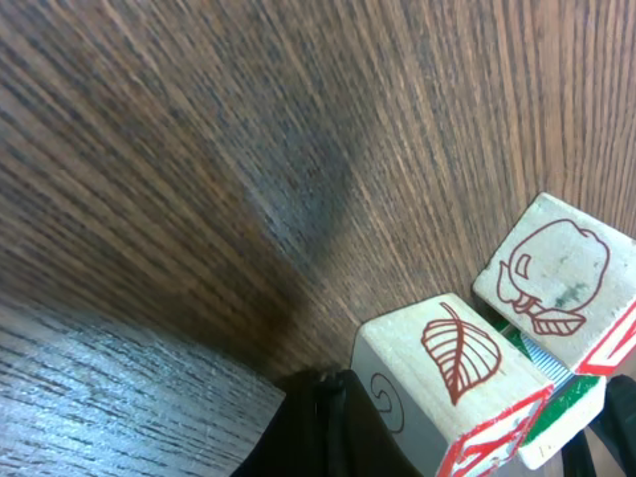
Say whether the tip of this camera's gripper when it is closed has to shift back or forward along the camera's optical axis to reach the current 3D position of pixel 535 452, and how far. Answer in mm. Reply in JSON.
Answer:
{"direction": "forward", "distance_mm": 18}

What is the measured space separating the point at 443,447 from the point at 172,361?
0.05 meters

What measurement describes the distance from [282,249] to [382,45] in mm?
34

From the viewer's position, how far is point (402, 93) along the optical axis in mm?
66

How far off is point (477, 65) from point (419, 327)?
0.176ft

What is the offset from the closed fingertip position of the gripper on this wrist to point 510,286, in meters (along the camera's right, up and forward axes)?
(0.044, 0.022, 0.006)

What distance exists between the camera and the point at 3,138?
45mm

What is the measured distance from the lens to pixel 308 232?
72 millimetres

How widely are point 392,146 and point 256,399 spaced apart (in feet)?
0.19

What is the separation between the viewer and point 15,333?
57 millimetres

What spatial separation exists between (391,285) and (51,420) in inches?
2.55

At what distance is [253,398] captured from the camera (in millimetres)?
89

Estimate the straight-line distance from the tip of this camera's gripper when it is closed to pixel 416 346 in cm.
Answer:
2.3

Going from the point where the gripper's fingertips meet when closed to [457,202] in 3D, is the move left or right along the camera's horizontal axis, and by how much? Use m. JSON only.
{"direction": "right", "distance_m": 0.027}

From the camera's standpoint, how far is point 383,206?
7.7 centimetres

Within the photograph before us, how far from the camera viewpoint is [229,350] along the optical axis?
7.8cm

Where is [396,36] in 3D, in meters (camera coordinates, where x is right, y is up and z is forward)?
(0.011, 0.029, 0.061)

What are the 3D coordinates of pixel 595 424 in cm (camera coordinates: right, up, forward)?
(13.3, -8.9, 20.0)

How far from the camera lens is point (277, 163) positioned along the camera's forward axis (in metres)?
0.06

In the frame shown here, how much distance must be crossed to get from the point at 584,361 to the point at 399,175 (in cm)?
5.6

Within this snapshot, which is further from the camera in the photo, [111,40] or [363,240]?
[363,240]

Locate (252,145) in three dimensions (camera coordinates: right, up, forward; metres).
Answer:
(-0.009, 0.013, 0.059)

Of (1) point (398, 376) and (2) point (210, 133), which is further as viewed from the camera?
(1) point (398, 376)

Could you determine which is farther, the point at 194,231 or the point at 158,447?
the point at 158,447

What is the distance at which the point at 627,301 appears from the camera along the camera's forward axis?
0.270ft
